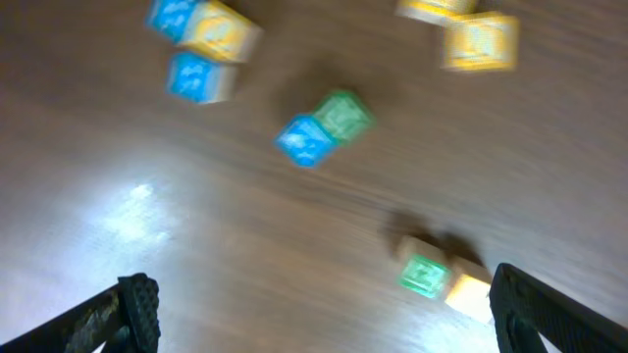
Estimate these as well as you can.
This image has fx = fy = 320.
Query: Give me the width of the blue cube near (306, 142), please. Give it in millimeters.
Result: I'd say 36 millimeters.
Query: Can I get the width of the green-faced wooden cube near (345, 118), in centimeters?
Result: Roughly 3.0 centimeters.
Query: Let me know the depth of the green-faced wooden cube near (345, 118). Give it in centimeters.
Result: Roughly 22.5 centimeters.
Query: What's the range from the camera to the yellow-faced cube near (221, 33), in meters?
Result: That's 0.222 meters.
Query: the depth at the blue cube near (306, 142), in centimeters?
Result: I'd say 23.4 centimeters.
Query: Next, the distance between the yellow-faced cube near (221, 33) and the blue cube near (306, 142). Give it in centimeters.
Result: Close to 9.7 centimeters.
